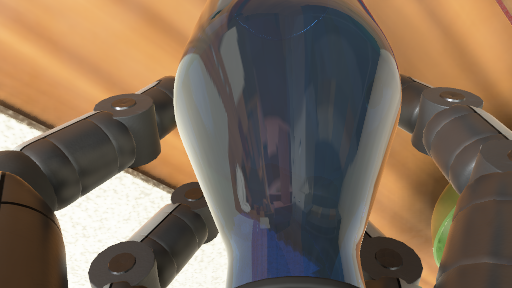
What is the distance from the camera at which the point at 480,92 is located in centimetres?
29.9

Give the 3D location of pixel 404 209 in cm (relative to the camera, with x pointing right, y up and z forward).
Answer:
(15.3, -6.7, 37.7)

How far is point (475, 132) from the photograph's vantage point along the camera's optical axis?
86 millimetres

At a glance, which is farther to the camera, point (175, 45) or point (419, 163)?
point (419, 163)

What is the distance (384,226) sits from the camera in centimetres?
39.0

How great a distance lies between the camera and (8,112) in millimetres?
251

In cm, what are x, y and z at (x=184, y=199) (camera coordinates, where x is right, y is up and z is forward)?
(-2.4, -1.9, 12.4)

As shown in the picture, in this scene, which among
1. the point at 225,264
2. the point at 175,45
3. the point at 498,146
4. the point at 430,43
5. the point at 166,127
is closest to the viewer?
the point at 498,146

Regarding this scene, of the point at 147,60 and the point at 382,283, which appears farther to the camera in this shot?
the point at 147,60

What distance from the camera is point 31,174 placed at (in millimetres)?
76

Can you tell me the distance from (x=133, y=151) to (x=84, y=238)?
27.2 cm

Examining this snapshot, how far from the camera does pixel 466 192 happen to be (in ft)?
0.240

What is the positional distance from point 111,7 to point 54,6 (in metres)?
0.033

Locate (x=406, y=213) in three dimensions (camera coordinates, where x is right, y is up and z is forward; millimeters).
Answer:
(157, -72, 381)

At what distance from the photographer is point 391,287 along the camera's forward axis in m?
0.091

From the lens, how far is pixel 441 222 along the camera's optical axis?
31.8 cm

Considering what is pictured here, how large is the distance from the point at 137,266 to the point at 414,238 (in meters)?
0.382

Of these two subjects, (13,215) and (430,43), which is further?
(430,43)

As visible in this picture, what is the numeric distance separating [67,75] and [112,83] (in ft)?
0.095

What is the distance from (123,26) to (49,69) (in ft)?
0.196

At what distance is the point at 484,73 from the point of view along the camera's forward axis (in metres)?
0.288

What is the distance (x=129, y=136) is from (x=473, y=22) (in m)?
0.265

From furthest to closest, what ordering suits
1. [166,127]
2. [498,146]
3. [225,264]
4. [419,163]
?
[225,264] > [419,163] > [166,127] > [498,146]
